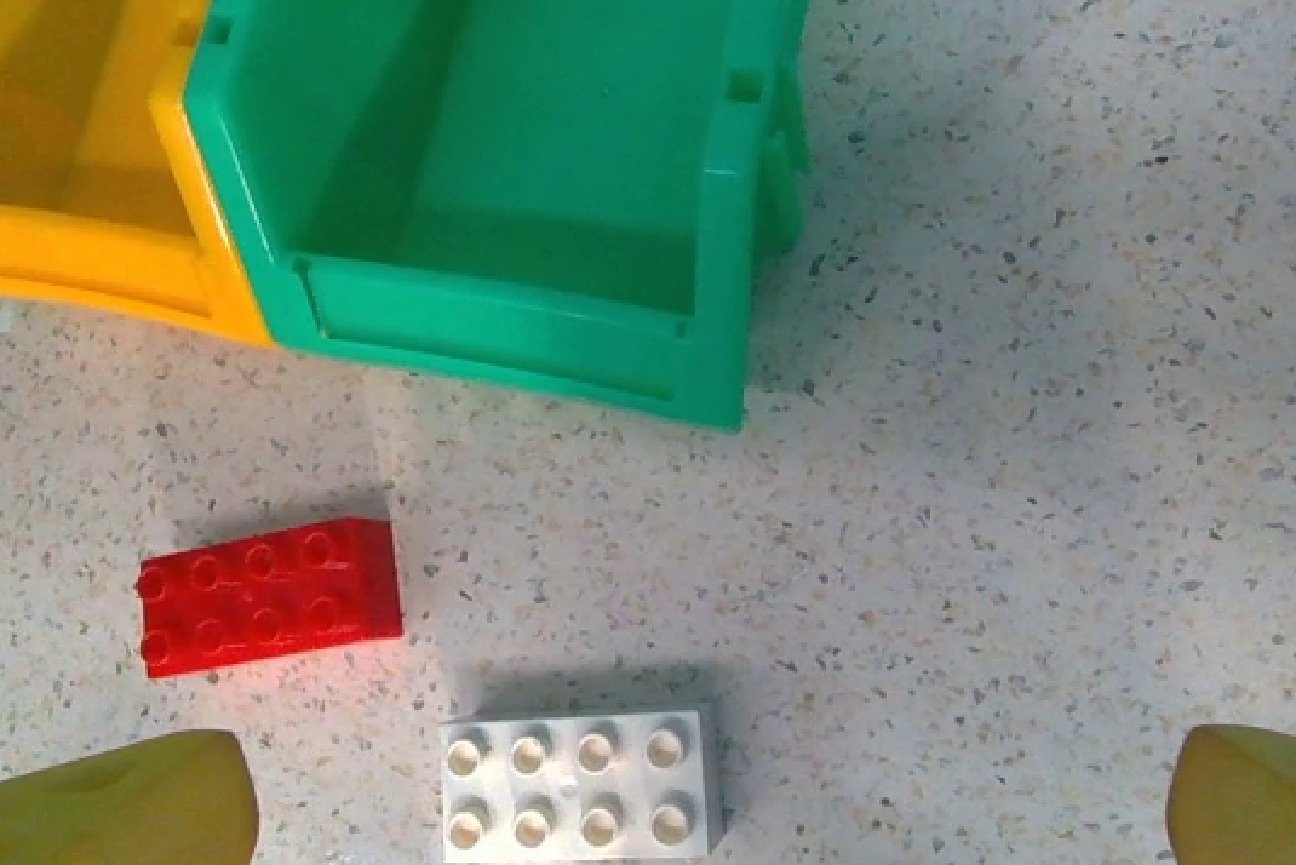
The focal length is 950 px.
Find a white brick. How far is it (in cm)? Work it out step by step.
Position in the image: (582, 786)
Opposite edges: (441, 792), (715, 781)
Apparent size = √((715 - 441)² + (792 - 781)²) = 274 px
Physical size ≈ 6.5 cm
Distance = focal length · physical size / apparent size = 950 · 6.5 / 274 = 22.5 cm
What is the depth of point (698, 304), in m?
0.193
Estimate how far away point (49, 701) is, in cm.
27.0
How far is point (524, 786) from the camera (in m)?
0.218
